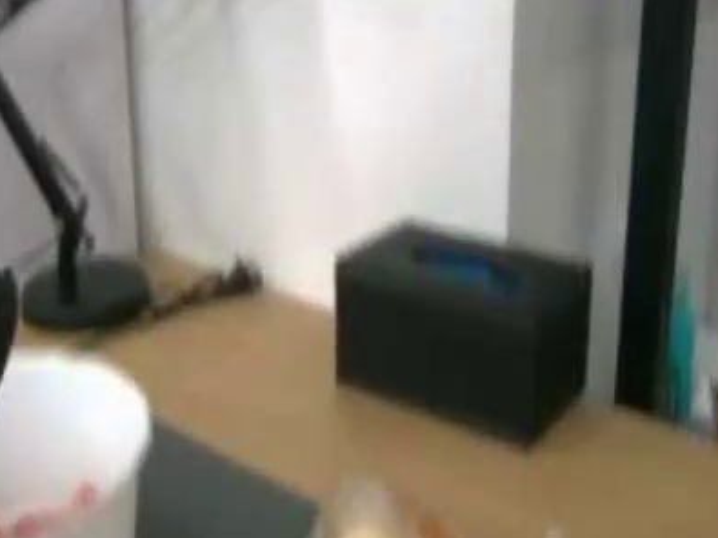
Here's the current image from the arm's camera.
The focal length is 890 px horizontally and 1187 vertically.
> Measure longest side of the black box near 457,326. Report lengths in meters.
0.228 meters.
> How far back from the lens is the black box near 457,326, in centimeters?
76.2 centimeters, roughly.
